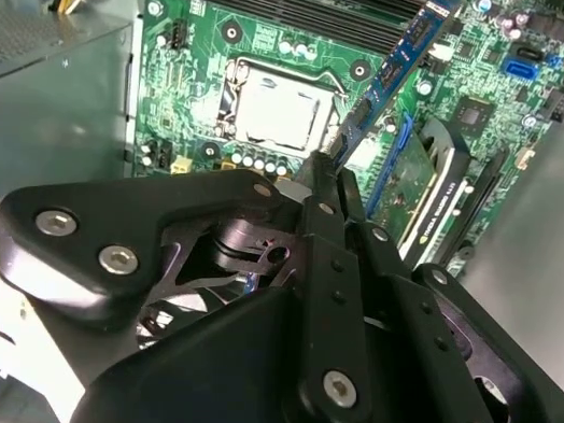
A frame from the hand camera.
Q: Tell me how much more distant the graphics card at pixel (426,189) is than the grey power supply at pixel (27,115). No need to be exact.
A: 3 centimeters.
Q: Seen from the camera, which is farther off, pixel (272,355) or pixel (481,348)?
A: Pixel (481,348).
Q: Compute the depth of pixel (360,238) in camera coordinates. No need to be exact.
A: 13 centimeters.
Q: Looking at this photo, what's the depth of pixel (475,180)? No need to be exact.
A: 27 centimeters.
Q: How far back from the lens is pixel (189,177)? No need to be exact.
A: 11 centimeters.
